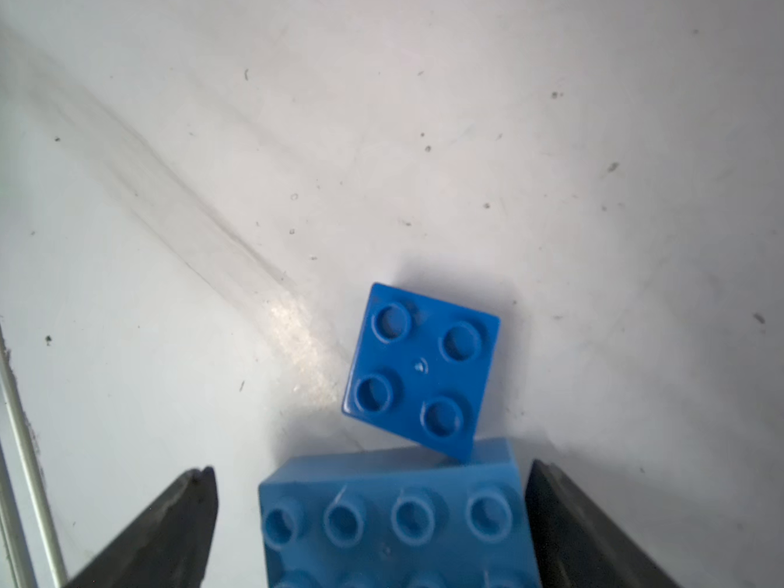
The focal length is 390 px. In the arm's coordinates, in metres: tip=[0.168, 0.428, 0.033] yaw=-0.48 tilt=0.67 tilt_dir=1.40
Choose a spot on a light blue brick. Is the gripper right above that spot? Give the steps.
Light blue brick: at (398, 528)
Where the gripper would land: (370, 491)
Gap right in the image ≈ 0.009 m
Gap up in the image ≈ -0.002 m
Image right, in the arm's axes = (cos(yaw), sin(yaw)) = (cos(-0.48), sin(-0.48)) = (0.887, -0.462)
Image up, in the arm's axes = (-sin(yaw), cos(yaw)) = (0.462, 0.887)
Move = gap right × image right + gap up × image up = 0.009 × (0.887, -0.462) + (-0.002) × (0.462, 0.887) = (0.007, -0.006) m
New position = tip + move = (0.168, 0.428) + (0.007, -0.006) = (0.175, 0.422) m
Length of the move = √(0.007² + (-0.006)²) = 0.009 m
Lined up (within 0.02 m)? 0.009 < 0.02, so yes
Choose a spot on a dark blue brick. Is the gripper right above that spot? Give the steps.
Dark blue brick: at (420, 369)
Where the gripper would land: (370, 491)
Gap right in the image ≈ 0.013 m
Gap up in the image ≈ 0.027 m
Image right, in the arm's axes = (cos(yaw), sin(yaw)) = (cos(-0.48), sin(-0.48)) = (0.887, -0.462)
Image up, in the arm's axes = (-sin(yaw), cos(yaw)) = (0.462, 0.887)
Move = gap right × image right + gap up × image up = 0.013 × (0.887, -0.462) + 0.027 × (0.462, 0.887) = (0.024, 0.018) m
New position = tip + move = (0.168, 0.428) + (0.024, 0.018) = (0.192, 0.446) m
Length of the move = √(0.024² + 0.018²) = 0.030 m
Lined up (within 0.02 m)? 0.030 ≥ 0.02, so no
